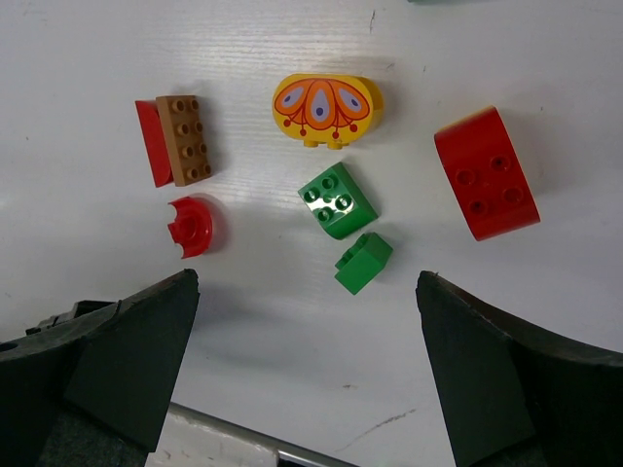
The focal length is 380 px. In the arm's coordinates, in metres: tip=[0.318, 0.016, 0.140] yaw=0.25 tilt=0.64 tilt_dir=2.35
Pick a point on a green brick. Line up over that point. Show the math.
Green brick: pixel (338, 204)
Where the gripper would land: (379, 199)
Offset right in the image: about -0.023 m
Offset up in the image: about 0.000 m
Image right, in the arm's axes = (cos(yaw), sin(yaw)) = (cos(0.25), sin(0.25)) = (0.969, 0.247)
Image up, in the arm's axes = (-sin(yaw), cos(yaw)) = (-0.247, 0.969)
Move = offset right * image right + offset up * image up = -0.023 * (0.969, 0.247) + 0.000 * (-0.247, 0.969) = (-0.022, -0.006) m
New position = tip + move = (0.318, 0.016) + (-0.022, -0.006) = (0.296, 0.010) m
Length of the move = sqrt((-0.022)^2 + (-0.006)^2) = 0.023 m
Lined up before moving (within 0.02 m)? 0.023 >= 0.02, so no
